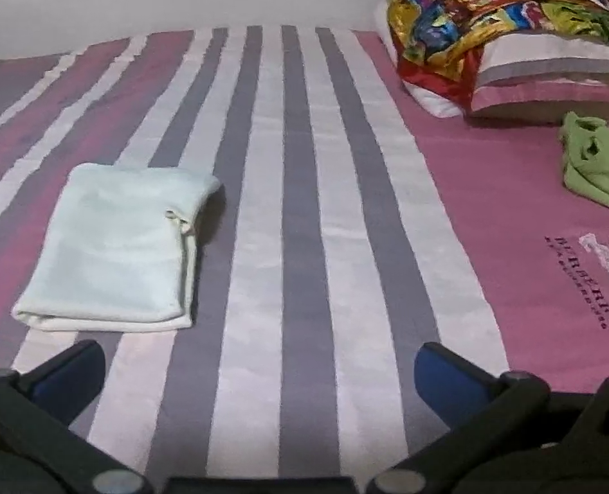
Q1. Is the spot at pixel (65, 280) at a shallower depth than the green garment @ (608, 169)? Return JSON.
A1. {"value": true}

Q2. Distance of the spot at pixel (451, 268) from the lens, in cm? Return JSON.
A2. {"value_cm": 51.9}

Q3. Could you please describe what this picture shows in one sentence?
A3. A gripper with two dark fingers is over a bed with a striped cover, on which there are a folded pale cloth, a pillow with colourful fabric on top, and a green cloth item.

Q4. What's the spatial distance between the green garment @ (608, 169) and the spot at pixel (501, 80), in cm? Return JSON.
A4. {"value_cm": 23.8}

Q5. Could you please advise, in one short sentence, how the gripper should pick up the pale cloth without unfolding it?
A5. Grip all of its folded layers together and lift it gently.

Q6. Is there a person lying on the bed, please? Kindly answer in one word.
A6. No

